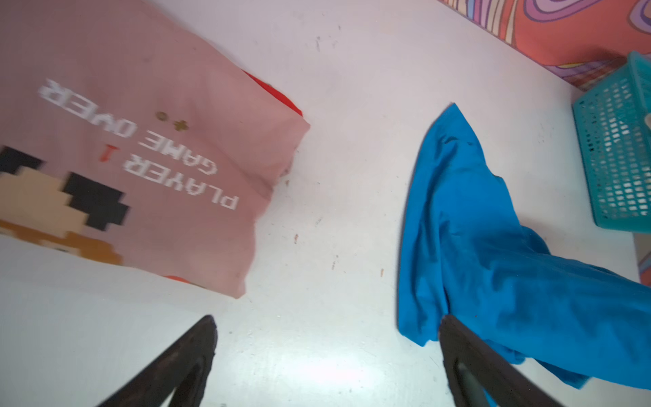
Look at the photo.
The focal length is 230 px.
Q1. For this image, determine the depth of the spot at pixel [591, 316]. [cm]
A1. approximately 22.8 cm

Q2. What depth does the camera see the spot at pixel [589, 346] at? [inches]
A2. approximately 8.8 in

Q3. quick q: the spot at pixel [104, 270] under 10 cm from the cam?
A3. no

